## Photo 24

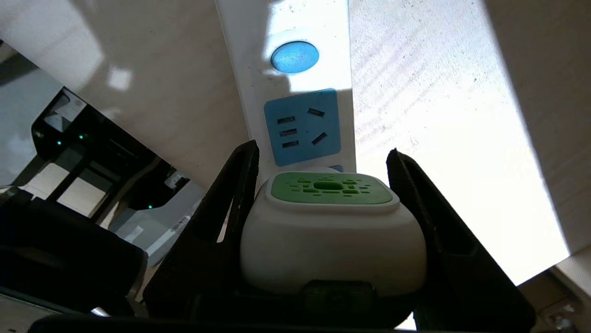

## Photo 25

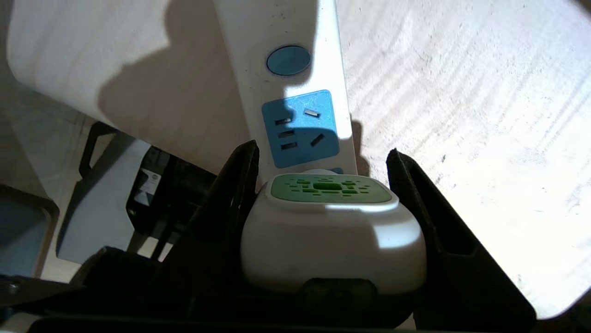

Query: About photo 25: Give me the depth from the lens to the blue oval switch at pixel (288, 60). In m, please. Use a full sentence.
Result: The blue oval switch at pixel (288, 60) has a depth from the camera of 0.137 m.
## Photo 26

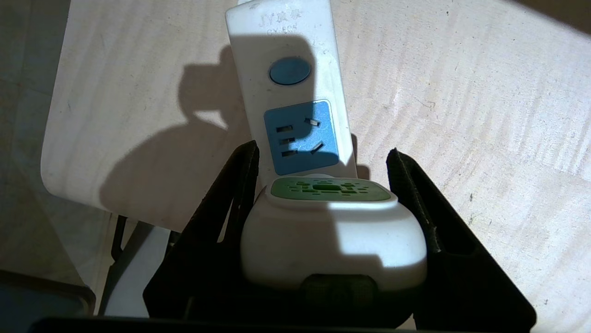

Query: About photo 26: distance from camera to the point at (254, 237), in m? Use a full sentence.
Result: Relative to the camera, the point at (254, 237) sits at a depth of 0.071 m.
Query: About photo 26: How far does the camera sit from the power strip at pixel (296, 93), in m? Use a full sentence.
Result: The power strip at pixel (296, 93) is at a depth of 0.135 m.
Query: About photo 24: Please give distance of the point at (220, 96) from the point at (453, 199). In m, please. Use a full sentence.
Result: As the crow flies, the point at (220, 96) to the point at (453, 199) is 0.201 m.
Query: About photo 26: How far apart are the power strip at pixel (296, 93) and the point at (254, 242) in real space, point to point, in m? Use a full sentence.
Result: In the real scene, the power strip at pixel (296, 93) and the point at (254, 242) are separated by 0.083 m, point to point.
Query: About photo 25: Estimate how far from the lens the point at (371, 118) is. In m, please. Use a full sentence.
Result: The point at (371, 118) lies at roughly 0.198 m from the camera.
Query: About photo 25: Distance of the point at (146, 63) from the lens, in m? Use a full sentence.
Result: Seen from the camera, the point at (146, 63) lies at a depth of 0.176 m.
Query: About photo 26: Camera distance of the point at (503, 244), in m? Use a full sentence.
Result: The camera's distance to the point at (503, 244) comes out to 0.199 m.
